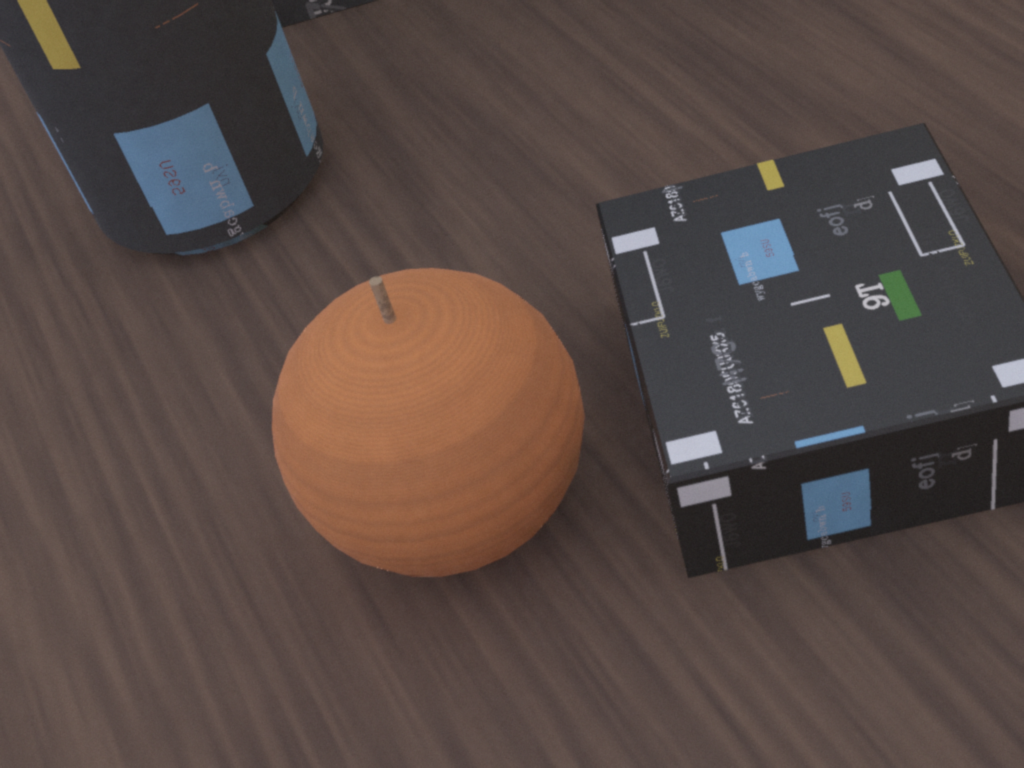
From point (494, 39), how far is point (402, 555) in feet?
0.72

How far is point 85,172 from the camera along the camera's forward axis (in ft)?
1.26

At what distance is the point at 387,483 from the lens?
0.27 m

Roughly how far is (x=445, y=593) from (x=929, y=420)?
0.344 feet

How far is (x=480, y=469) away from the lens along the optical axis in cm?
26.8

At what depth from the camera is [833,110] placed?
1.266ft

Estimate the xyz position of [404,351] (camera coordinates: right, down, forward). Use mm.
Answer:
(-20, -6, 270)

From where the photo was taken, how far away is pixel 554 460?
0.28m

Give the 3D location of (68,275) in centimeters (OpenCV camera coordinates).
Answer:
(-12.6, -3.1, 40.9)

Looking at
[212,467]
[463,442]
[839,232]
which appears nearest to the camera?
[463,442]

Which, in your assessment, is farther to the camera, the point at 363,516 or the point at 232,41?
the point at 232,41

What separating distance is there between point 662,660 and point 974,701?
58mm

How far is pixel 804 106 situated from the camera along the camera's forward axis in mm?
390

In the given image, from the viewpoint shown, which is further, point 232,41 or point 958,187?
point 232,41

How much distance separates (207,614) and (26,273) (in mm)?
150

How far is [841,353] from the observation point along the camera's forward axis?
282 mm

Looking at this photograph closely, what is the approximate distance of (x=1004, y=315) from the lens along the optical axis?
0.28 meters

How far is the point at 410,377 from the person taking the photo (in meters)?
0.27

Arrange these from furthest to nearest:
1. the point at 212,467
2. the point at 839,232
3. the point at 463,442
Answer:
the point at 212,467, the point at 839,232, the point at 463,442

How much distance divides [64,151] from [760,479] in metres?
0.22

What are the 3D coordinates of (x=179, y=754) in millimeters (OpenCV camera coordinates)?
(-67, 74, 289)

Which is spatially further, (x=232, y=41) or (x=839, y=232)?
(x=232, y=41)

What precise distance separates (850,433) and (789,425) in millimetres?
11
